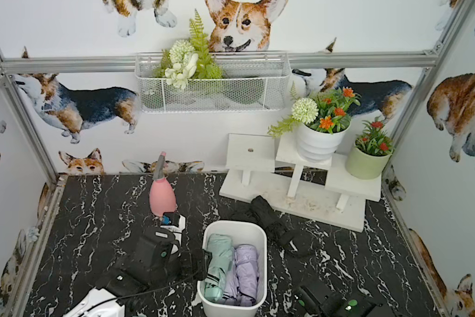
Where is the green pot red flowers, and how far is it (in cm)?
(368, 156), 93.7 cm
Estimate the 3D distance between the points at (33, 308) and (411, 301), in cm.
101.8
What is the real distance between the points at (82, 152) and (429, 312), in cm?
115.8
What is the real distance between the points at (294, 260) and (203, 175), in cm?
44.4
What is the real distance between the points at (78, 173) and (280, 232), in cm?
75.7
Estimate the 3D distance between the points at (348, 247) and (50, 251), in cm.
90.2
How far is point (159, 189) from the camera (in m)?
1.06
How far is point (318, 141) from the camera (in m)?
0.89
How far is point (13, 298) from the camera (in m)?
1.00
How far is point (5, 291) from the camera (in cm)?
98.0
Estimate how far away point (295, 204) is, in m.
1.14
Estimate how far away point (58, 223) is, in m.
1.12
